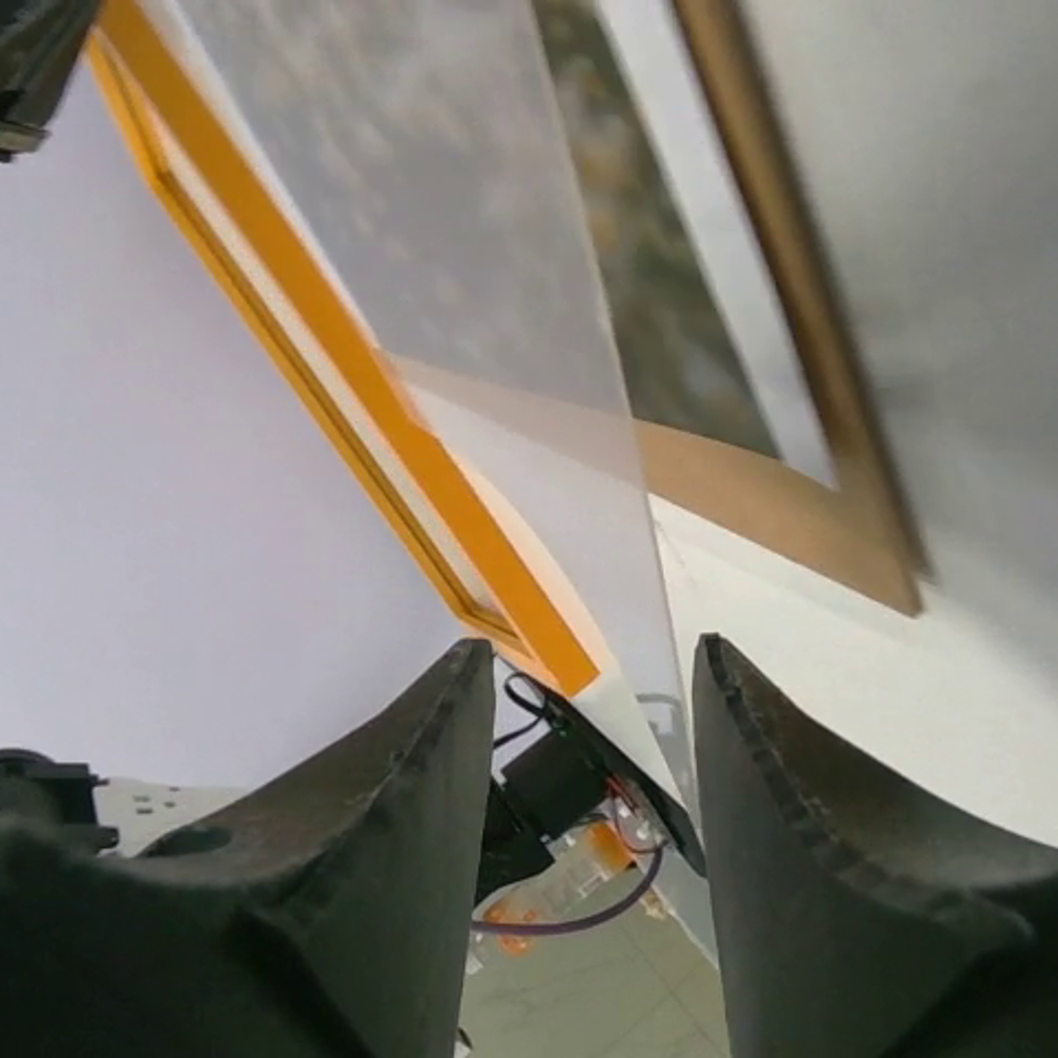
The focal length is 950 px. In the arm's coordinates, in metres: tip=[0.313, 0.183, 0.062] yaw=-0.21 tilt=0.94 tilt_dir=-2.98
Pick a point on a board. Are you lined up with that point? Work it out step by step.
Board: at (814, 397)
Going straight down, the gripper lands at: (797, 496)
Offset right in the picture ~ -0.004 m
Offset up in the picture ~ 0.027 m
Picture right, in the arm's axes = (cos(yaw), sin(yaw)) = (cos(-0.21), sin(-0.21)) = (0.978, -0.208)
Picture up, in the arm's axes = (-sin(yaw), cos(yaw)) = (0.208, 0.978)
Move = offset right * picture right + offset up * picture up = -0.004 * (0.978, -0.208) + 0.027 * (0.208, 0.978) = (0.002, 0.027) m
Goal = tip + move = (0.313, 0.183) + (0.002, 0.027) = (0.315, 0.210) m
Distance to move = sqrt(0.002**2 + 0.027**2) = 0.027 m
Lined up (within 0.02 m)? 0.027 >= 0.02, so no
